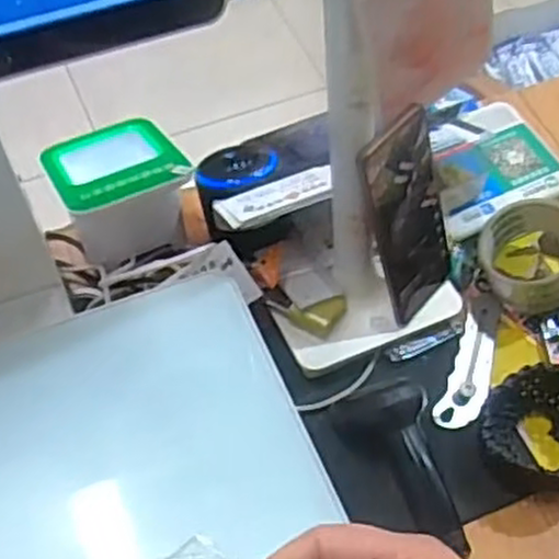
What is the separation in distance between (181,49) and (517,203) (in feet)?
5.606

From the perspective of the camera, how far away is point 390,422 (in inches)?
22.23

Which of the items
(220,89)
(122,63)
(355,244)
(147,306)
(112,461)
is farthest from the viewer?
(220,89)

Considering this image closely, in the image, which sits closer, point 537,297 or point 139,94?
point 537,297

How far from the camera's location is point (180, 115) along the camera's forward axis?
237.6cm

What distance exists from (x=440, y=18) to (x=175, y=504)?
35.7 centimetres

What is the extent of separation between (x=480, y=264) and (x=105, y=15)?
1.386ft

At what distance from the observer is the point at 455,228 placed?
2.311ft

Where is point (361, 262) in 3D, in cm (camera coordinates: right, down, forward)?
(6.5, -1.3, 64.6)

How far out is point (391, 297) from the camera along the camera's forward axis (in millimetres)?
634

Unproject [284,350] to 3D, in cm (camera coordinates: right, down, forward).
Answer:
(0.4, 5.9, 66.6)

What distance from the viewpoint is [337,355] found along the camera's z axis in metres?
0.645

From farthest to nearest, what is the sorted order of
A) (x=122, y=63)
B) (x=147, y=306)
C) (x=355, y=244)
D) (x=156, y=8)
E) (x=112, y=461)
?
(x=122, y=63), (x=355, y=244), (x=147, y=306), (x=112, y=461), (x=156, y=8)

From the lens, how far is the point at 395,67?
54.0 cm

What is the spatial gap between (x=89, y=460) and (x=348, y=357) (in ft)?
0.748

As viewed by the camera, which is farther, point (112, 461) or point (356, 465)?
point (356, 465)

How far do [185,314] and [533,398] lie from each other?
286mm

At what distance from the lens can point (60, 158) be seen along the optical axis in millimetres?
700

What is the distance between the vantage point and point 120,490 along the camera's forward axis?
0.512 m

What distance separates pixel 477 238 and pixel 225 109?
1.797 metres

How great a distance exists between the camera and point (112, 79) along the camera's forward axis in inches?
81.92

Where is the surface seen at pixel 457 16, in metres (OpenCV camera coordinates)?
(0.117, -0.171, 0.543)
